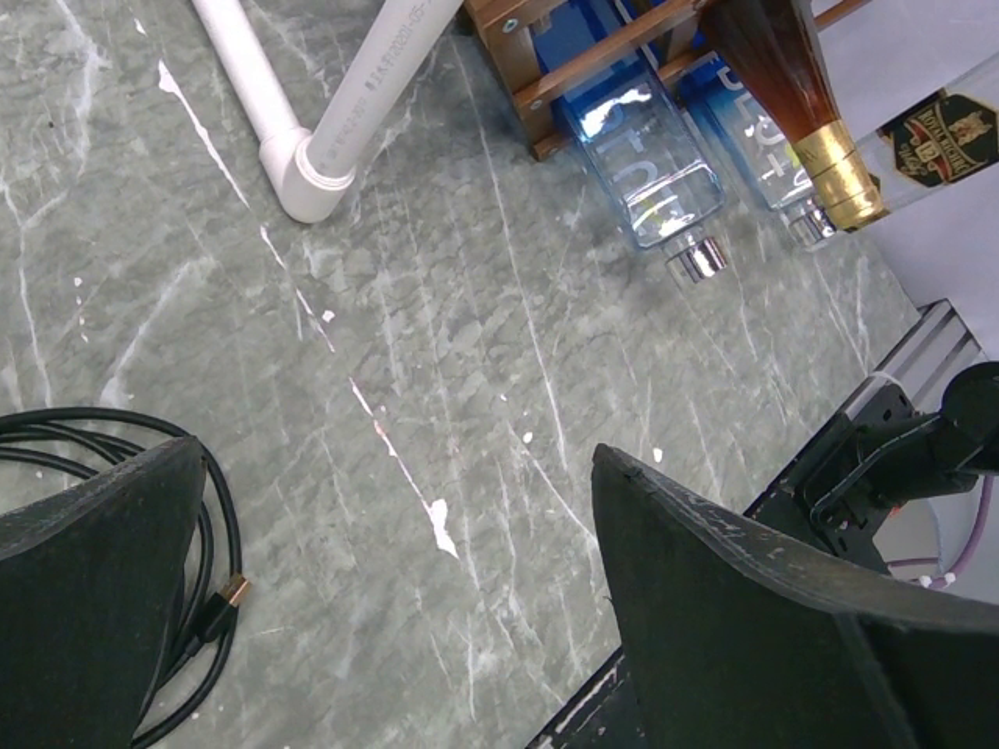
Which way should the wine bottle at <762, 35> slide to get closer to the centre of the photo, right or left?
left

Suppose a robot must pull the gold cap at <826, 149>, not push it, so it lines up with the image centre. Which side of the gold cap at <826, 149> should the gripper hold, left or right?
left

